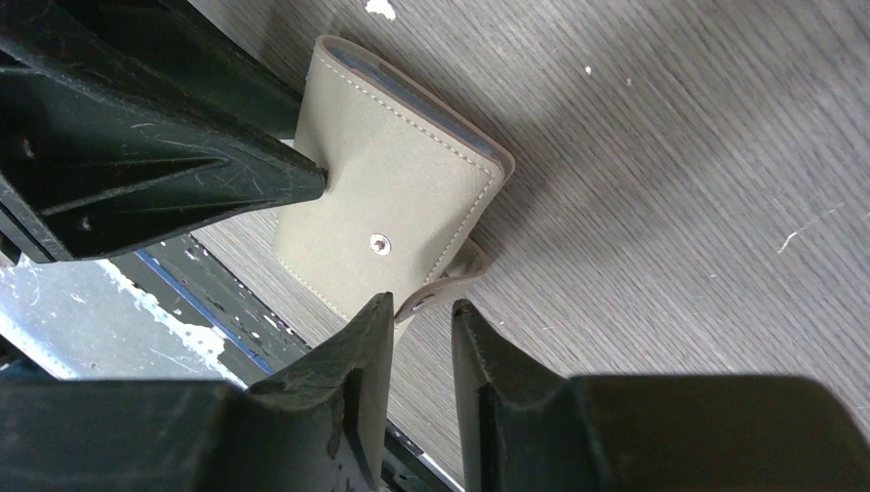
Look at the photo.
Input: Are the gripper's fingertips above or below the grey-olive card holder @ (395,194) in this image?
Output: below
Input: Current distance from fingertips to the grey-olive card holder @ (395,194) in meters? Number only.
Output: 0.038
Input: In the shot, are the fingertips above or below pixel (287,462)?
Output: above
